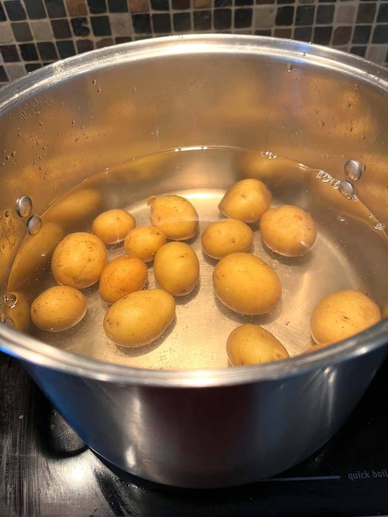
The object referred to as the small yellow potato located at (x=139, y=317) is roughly 0.06 m long.
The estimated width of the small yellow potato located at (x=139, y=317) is 0.04 m.
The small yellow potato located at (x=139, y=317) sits 0.50 m from the camera.
